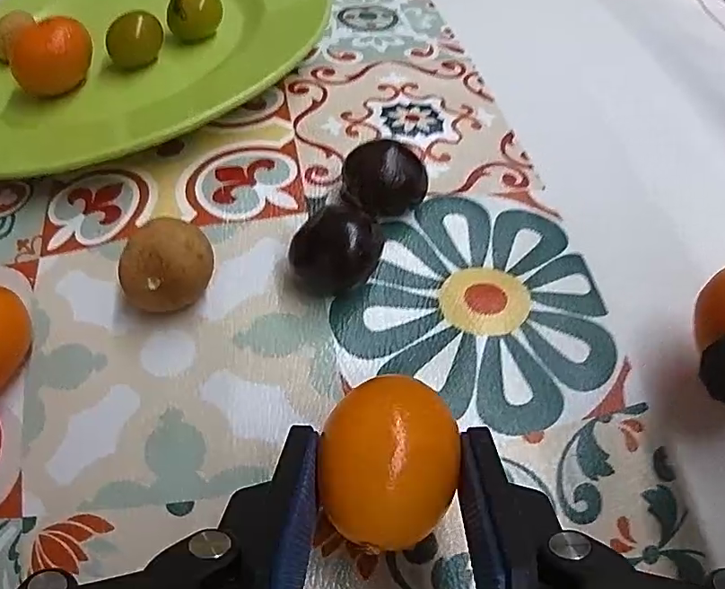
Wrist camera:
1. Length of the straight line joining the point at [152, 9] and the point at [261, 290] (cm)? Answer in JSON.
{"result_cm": 20.0}
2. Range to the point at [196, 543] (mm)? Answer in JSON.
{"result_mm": 76}
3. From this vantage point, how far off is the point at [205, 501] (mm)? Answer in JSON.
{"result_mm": 135}
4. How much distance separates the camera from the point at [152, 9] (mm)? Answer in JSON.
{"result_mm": 262}
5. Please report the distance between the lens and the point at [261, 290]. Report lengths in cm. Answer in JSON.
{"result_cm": 17.2}
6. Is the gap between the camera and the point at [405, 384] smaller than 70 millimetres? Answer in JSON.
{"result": false}
